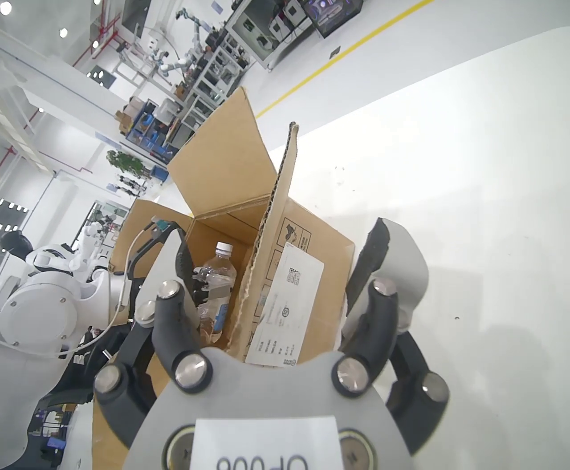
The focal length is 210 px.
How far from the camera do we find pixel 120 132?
449.7 centimetres

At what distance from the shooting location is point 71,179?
5.476 meters

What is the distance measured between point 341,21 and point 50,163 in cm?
730.5

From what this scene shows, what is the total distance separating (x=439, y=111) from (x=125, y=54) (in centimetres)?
604.5

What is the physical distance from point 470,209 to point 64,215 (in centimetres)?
787.4

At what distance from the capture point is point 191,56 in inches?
158.90

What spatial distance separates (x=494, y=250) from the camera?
20.9 centimetres

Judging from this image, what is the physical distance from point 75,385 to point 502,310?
88.11 inches

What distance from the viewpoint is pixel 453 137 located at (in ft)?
0.931

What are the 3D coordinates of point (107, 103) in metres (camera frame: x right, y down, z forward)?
(-3.673, -2.691, 4.328)

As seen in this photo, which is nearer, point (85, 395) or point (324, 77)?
point (85, 395)

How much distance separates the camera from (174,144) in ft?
15.164

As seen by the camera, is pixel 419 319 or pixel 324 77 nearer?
pixel 419 319

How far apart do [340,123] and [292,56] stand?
3.042 m

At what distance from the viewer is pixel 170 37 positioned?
5.069 metres

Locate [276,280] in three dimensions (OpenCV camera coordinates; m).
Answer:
(-0.003, 0.055, 0.228)

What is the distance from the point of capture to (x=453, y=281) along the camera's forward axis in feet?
0.739

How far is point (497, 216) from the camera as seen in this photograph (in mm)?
218

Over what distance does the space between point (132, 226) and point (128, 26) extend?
26.066 feet

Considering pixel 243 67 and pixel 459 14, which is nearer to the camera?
pixel 459 14

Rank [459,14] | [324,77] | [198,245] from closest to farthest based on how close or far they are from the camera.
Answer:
1. [198,245]
2. [459,14]
3. [324,77]

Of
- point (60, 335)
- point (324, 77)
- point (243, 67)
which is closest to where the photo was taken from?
point (60, 335)

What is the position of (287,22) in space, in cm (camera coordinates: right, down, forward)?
(10.0, -258.9, 251.0)
